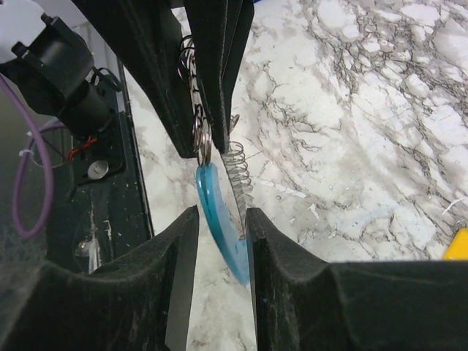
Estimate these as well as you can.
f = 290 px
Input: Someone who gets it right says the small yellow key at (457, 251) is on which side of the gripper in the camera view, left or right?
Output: right
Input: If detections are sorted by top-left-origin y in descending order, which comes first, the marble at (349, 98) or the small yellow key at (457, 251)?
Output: the small yellow key
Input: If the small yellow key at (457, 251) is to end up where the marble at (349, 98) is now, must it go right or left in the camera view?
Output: left
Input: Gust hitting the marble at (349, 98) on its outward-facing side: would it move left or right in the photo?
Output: left
